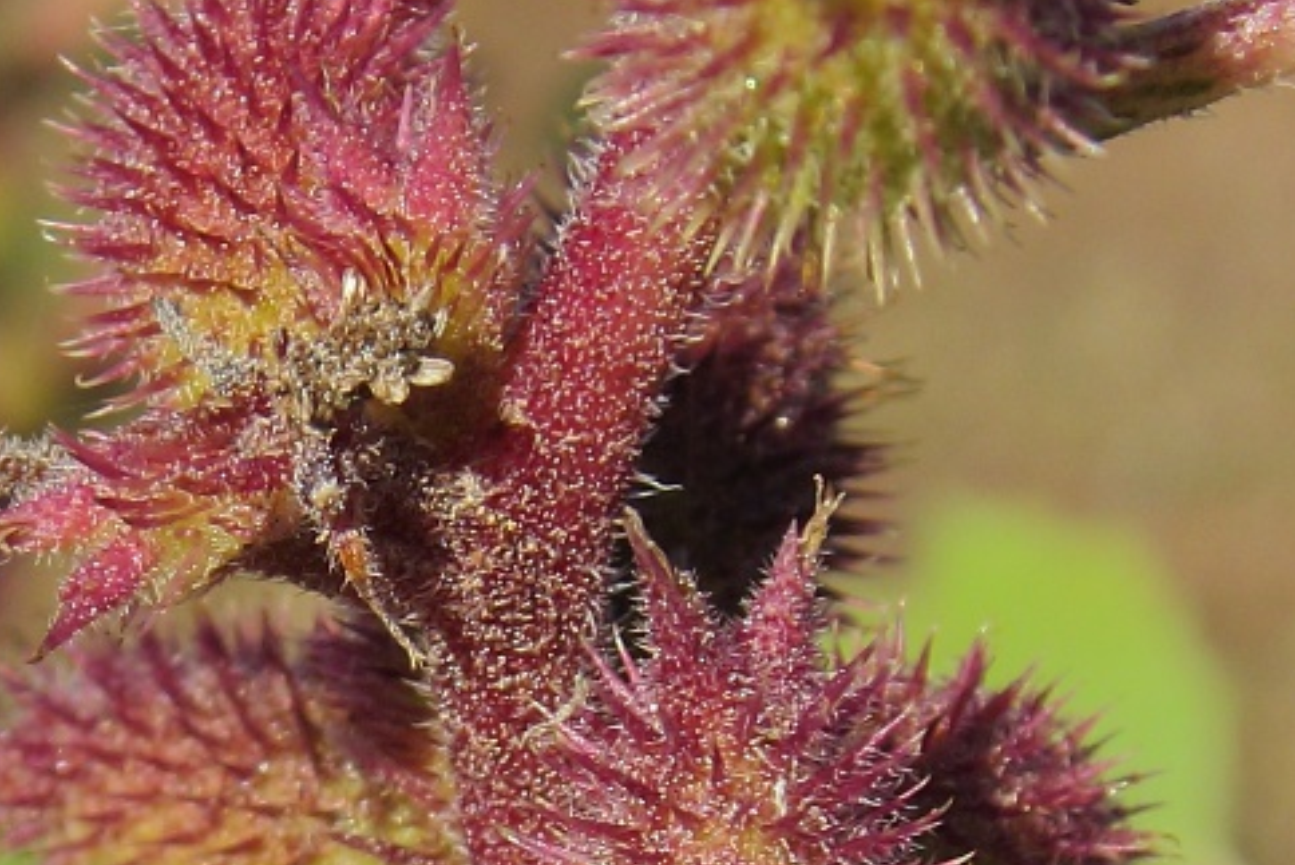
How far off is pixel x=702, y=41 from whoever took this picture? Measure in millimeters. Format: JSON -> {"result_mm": 122}
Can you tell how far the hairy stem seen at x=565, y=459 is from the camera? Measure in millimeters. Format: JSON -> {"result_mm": 130}
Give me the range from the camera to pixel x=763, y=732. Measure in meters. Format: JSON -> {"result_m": 0.128}
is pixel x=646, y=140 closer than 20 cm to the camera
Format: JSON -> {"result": true}
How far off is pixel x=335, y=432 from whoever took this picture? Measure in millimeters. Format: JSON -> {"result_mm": 127}
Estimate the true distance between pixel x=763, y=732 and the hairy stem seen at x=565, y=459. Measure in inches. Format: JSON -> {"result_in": 0.4}
